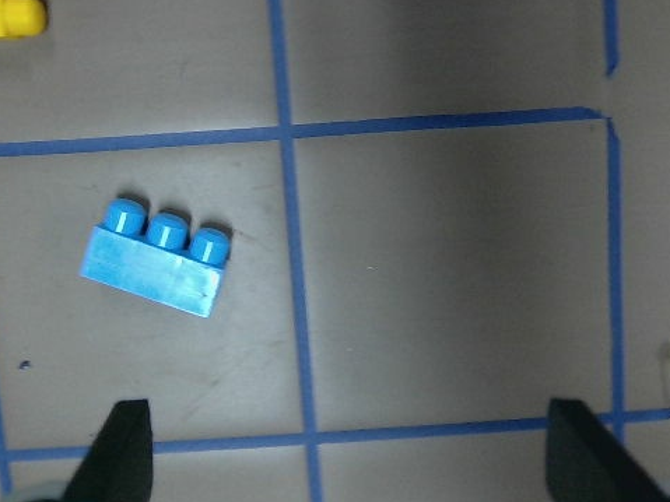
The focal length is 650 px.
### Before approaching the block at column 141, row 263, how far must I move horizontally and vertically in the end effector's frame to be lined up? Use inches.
5.0 inches left and 1.5 inches down

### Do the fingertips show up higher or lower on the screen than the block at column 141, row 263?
lower

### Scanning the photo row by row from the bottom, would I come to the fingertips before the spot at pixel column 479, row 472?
no

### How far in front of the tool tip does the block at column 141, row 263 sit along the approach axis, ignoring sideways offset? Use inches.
11.6 inches

